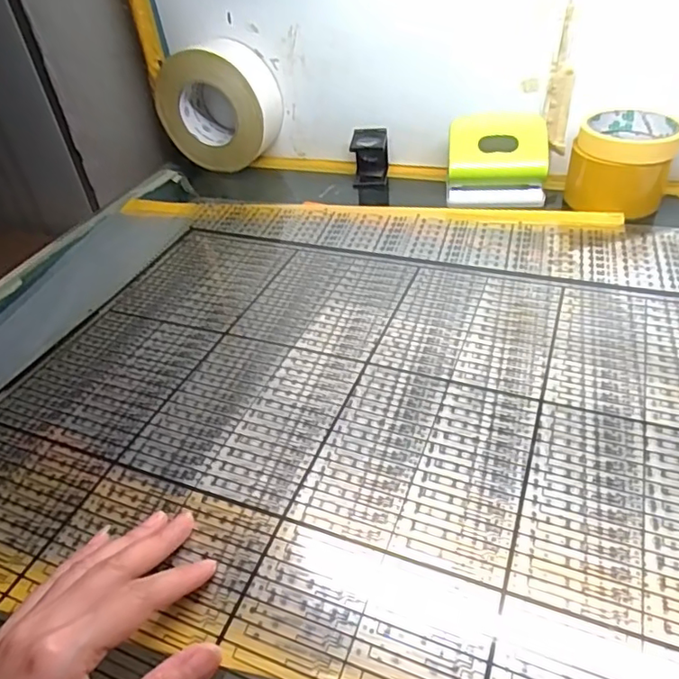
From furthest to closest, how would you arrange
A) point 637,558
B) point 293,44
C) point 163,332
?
point 293,44 → point 163,332 → point 637,558

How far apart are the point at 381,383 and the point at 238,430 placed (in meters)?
0.104

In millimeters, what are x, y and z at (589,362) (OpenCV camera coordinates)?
(176, 16, 394)

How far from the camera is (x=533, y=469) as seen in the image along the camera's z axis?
32.8cm

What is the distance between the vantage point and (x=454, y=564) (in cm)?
28.7

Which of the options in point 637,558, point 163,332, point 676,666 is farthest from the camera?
point 163,332

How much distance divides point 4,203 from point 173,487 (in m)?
1.089

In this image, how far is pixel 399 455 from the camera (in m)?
0.344

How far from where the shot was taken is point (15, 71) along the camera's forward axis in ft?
3.399

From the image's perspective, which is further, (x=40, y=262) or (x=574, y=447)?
(x=40, y=262)

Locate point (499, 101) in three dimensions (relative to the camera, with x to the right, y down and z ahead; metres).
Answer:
(0.174, -0.259, 0.608)

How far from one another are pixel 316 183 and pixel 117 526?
0.559 m

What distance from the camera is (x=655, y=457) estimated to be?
0.328 metres

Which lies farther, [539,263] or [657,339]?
[539,263]

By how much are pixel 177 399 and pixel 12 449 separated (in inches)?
4.49

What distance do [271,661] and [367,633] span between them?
1.84 inches

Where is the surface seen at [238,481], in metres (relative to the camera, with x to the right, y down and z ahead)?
(-0.062, 0.086, 0.340)

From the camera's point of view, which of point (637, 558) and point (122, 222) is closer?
point (637, 558)

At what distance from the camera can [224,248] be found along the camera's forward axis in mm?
568

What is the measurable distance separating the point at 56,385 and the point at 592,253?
1.512 ft

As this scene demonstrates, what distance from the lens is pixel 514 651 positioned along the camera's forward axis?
252 mm

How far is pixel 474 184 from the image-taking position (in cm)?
60.1

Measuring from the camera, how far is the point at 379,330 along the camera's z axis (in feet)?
1.447
